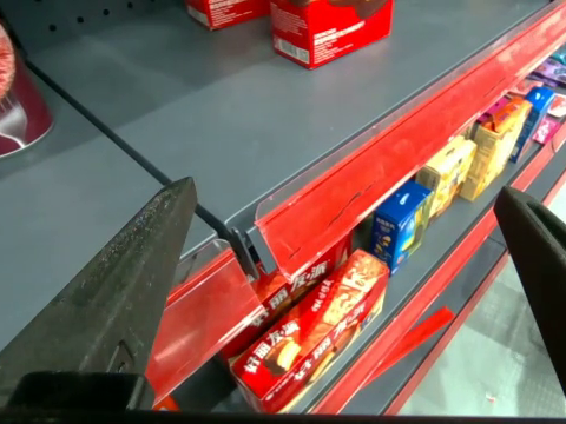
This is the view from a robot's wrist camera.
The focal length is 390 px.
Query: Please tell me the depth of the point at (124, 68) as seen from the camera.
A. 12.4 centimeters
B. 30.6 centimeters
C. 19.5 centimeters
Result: B.
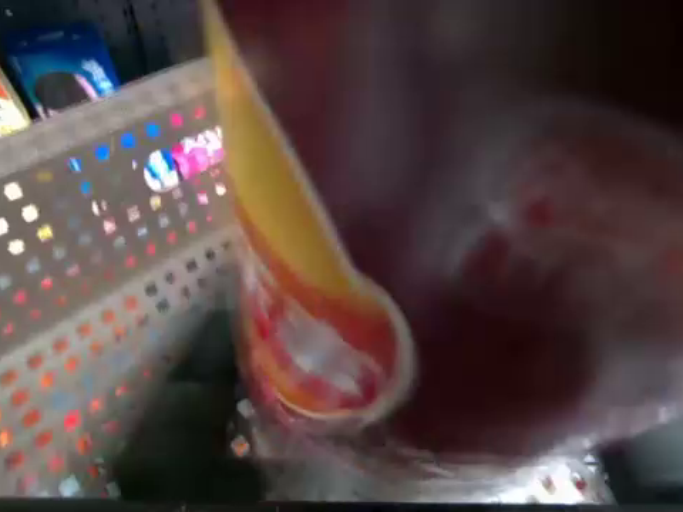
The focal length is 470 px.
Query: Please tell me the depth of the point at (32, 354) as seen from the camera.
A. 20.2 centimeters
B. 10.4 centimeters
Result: A.
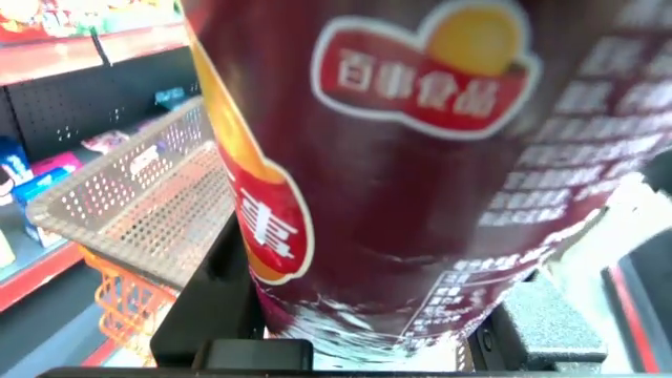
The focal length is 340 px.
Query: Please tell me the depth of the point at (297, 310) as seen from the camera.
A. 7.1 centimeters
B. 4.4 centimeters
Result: A.
